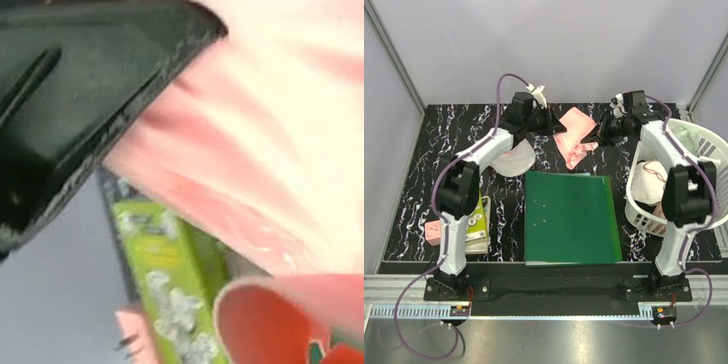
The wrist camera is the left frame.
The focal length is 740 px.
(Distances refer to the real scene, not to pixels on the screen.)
Query: The spot at (6,149) and the spot at (130,203): distance? Tell me briefly.
Result: About 0.410 m, straight-line.
Query: which of the spot at (6,149) and the spot at (58,274) does the camera see from farther away
Answer in a sentence.
Result: The spot at (58,274) is further away.
Query: How far does the camera sit from the spot at (57,158)? Answer in a sentence.
Result: The camera is 0.197 m from the spot at (57,158).
Query: How much distance separates the camera from the spot at (2,323)? Answer in a sentence.
Result: It's about 0.857 m away.
Query: Relative to the spot at (165,4), how far back does the spot at (130,203) sit? Tell me briefly.
Result: 0.447 m farther.
